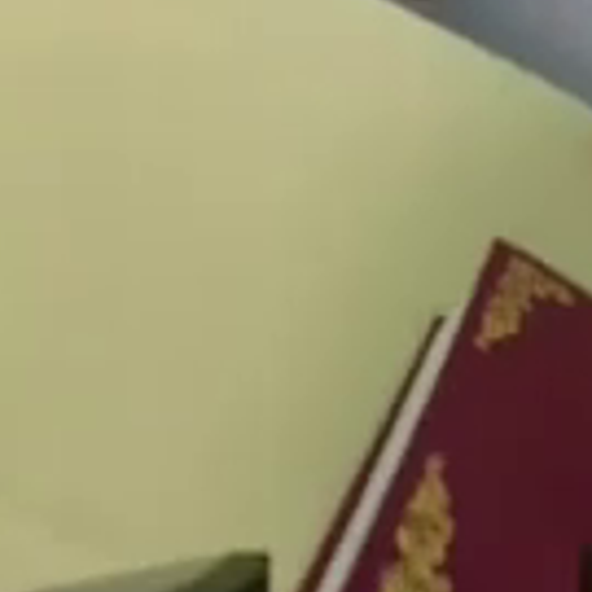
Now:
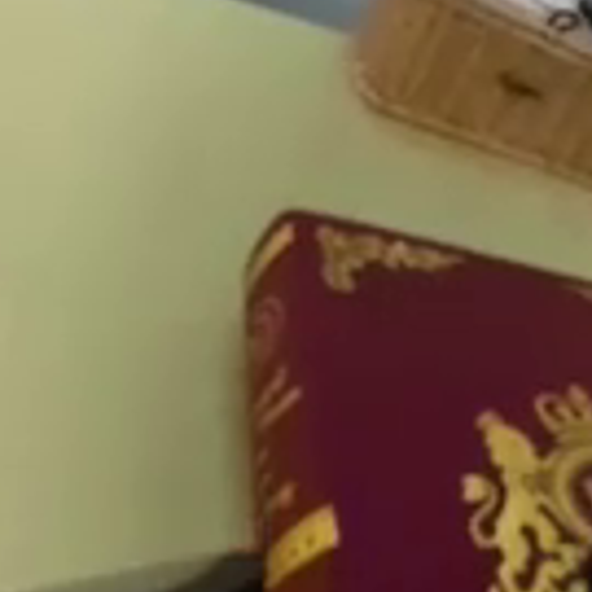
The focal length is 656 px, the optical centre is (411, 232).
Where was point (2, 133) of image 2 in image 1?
[341, 152]
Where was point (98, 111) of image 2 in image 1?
[413, 150]
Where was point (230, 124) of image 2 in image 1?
[513, 184]
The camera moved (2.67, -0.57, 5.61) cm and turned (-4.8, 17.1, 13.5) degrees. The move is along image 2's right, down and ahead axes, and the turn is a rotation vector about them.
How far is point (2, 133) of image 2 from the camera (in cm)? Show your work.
Match in image 1: (341, 152)
Lens distortion: too large to triangulate
Estimated depth: about 24.5 cm
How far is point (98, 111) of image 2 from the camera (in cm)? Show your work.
Match in image 1: (413, 150)
Lens distortion: too large to triangulate
Estimated depth: about 29.0 cm
